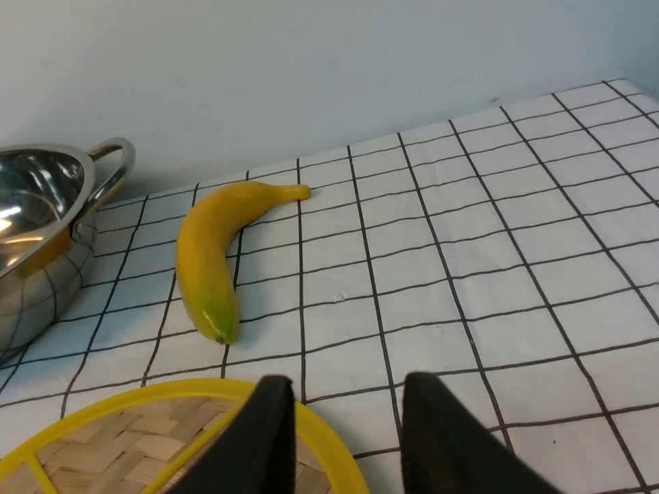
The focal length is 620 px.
The camera's distance to the point at 420,38 is greater than its distance to the point at 570,232 by 13.2 cm.
The point at 368,284 appears at a camera distance of 38.1 cm.
Of the two, the point at 374,236 and the point at 215,94, the farther is the point at 215,94.
